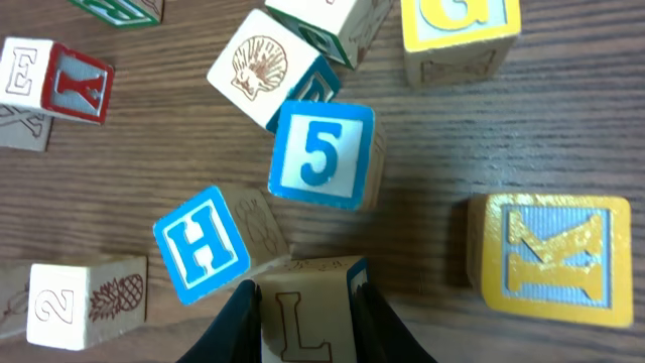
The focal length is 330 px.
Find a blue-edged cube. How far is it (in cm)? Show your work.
Pixel: (330, 137)
Opposite edges: (320, 203), (337, 104)
Span in pixels = √((337 - 320)² + (203 - 104)²) = 100 px
True span ≈ 2.9 cm
Distance = focal length × true span / span in pixels = 330 × 2.9 / 100 = 9.6 cm
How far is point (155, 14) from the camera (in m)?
0.153
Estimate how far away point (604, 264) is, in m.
0.074
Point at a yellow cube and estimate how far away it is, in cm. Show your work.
Pixel: (549, 241)
Opposite edges: (548, 318), (552, 195)
Span in pixels = √((552 - 548)² + (318 - 195)²) = 123 px
True span ≈ 2.9 cm
Distance = focal length × true span / span in pixels = 330 × 2.9 / 123 = 7.8 cm
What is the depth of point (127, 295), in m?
0.138
